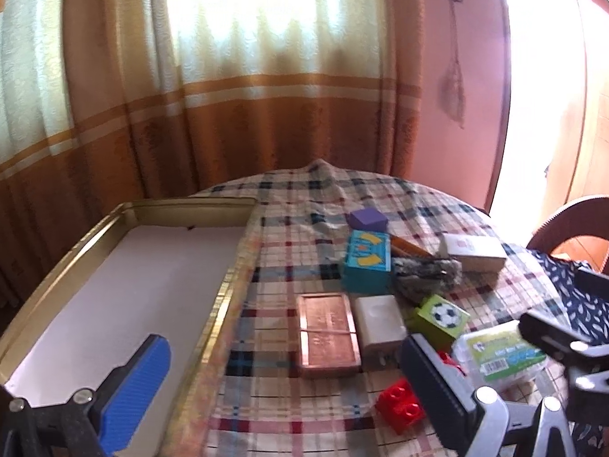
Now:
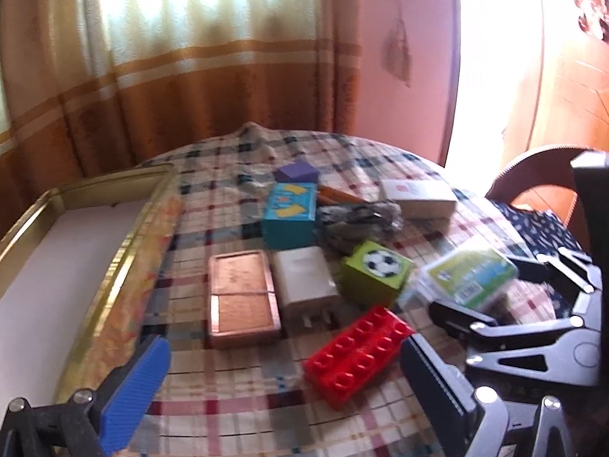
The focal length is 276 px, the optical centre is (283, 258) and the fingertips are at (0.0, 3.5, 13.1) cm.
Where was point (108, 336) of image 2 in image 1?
[212, 362]
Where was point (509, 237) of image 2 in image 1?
[547, 293]
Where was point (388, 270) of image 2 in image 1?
[450, 322]
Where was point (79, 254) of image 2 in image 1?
[154, 271]
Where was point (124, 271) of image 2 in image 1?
[225, 304]
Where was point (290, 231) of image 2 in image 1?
[369, 278]
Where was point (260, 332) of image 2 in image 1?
[344, 367]
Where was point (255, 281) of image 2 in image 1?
[338, 322]
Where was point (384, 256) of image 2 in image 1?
[447, 308]
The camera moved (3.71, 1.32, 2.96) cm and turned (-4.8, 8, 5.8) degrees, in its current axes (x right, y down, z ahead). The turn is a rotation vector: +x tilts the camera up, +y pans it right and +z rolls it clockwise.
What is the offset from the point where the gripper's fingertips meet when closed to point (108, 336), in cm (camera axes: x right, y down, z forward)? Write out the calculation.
In image 1: (212, 362)
Lens distortion: too large to triangulate
Depth by eye ≈ 12.8 cm
Right of the camera ≈ -9.8 cm
Down from the camera ≈ 4.4 cm
Offset = (right, down, depth) − fingertips = (-9.8, 4.4, 12.8) − (0.0, 3.5, 13.1) = (-9.8, 0.9, -0.3) cm
If I closed now, would that point be between the fingertips? no
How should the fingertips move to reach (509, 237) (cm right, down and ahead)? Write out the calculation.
In image 1: (547, 293)
Lens distortion: too large to triangulate
Depth by eye ≈ 21.6 cm
Right of the camera ≈ 23.5 cm
Down from the camera ≈ -2.1 cm
Offset = (right, down, depth) − fingertips = (23.5, -2.1, 21.6) − (0.0, 3.5, 13.1) = (23.5, -5.6, 8.5) cm
If I closed now, would that point be between the fingertips? no
